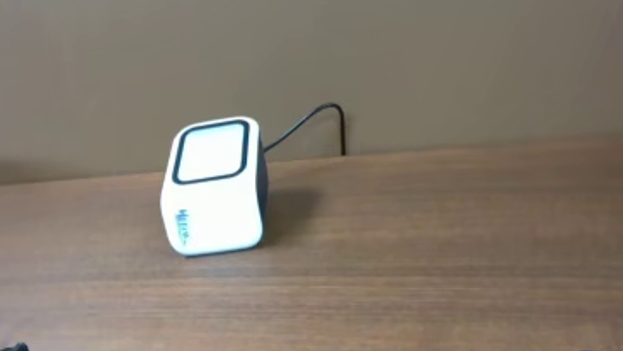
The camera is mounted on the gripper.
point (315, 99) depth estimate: 0.624 metres
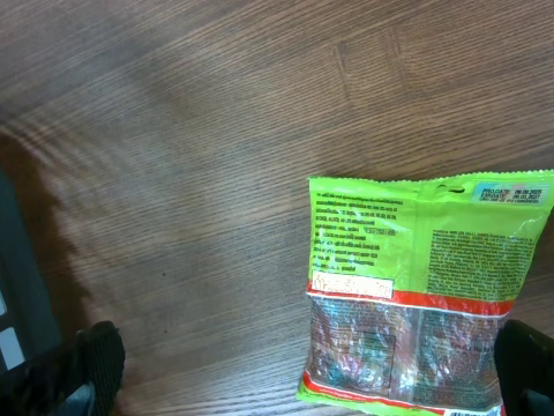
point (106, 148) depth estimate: 0.285 metres
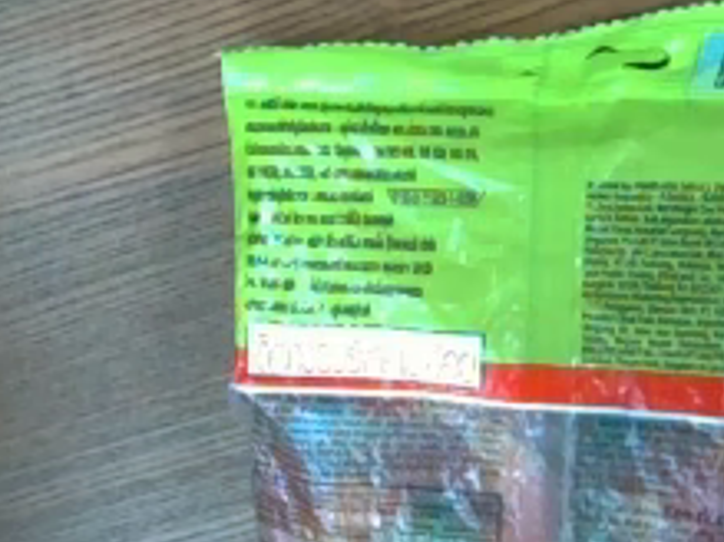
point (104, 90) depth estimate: 0.248 metres
